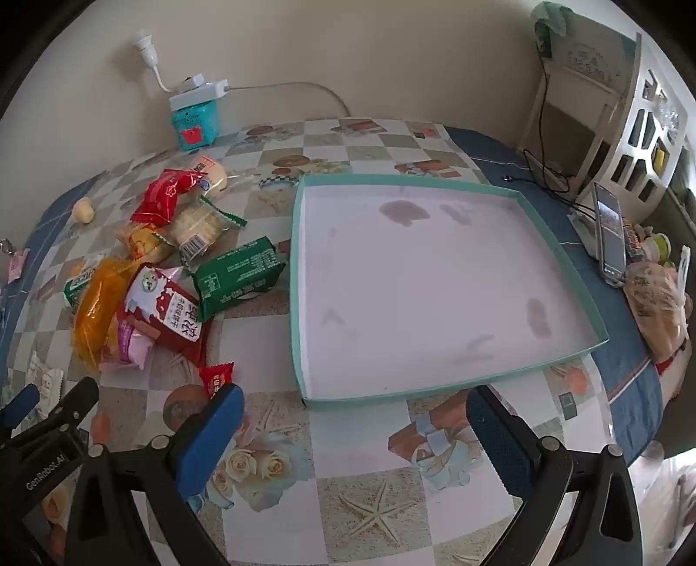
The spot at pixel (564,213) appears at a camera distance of 34.7cm.
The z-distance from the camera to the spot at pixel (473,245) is 26.1cm.
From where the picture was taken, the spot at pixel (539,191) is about 37.2cm away.
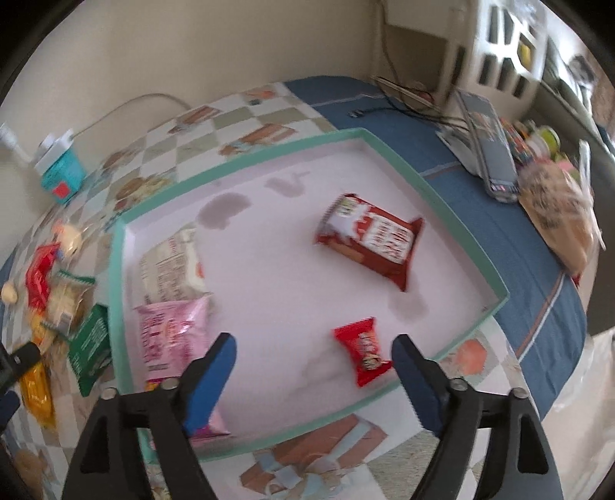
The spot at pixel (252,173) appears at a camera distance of 22.7cm.
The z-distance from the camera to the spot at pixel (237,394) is 14.0cm.
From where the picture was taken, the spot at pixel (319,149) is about 23.6cm away.
